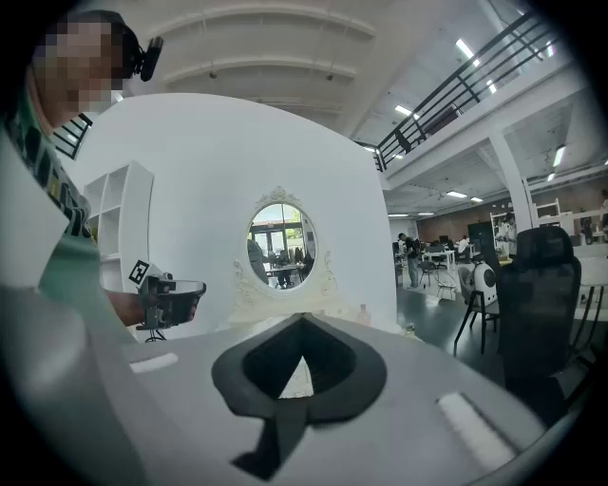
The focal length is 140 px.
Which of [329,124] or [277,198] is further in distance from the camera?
[329,124]

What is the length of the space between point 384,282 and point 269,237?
0.954 m

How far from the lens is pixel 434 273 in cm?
358.5

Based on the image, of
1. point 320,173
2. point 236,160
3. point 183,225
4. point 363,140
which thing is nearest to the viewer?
point 183,225

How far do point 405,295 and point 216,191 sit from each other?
151.41 inches

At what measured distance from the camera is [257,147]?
0.885m

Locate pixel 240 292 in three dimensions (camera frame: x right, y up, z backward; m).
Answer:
(-0.375, -0.300, -0.794)

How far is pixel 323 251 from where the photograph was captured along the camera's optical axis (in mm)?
925

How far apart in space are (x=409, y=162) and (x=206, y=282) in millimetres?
3464

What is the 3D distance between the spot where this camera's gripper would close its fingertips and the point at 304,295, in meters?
0.826

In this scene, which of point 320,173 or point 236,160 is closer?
point 236,160

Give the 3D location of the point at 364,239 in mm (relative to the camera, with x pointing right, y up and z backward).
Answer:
(458, 23, -1038)

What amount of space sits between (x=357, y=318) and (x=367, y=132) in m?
5.948

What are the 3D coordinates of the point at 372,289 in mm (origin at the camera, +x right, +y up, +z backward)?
(536, -360, -1026)

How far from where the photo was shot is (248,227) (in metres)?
0.839

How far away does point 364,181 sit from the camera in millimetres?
1090

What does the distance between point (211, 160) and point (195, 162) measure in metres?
0.115

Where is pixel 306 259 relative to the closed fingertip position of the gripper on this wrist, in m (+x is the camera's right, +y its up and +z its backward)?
(0.025, -0.058, -0.828)

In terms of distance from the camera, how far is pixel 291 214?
0.939m

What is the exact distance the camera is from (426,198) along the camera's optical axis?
3.966 metres

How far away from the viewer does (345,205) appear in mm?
1021

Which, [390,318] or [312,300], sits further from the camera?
[390,318]

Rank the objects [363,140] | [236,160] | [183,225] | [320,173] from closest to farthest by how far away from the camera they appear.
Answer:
1. [183,225]
2. [236,160]
3. [320,173]
4. [363,140]

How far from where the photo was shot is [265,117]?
3.020 ft

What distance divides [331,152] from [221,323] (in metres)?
1.439

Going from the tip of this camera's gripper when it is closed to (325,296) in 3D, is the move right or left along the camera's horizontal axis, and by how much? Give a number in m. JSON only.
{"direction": "right", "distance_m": 0.149}

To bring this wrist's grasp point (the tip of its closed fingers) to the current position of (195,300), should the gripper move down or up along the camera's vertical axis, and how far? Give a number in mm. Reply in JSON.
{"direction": "down", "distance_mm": 79}
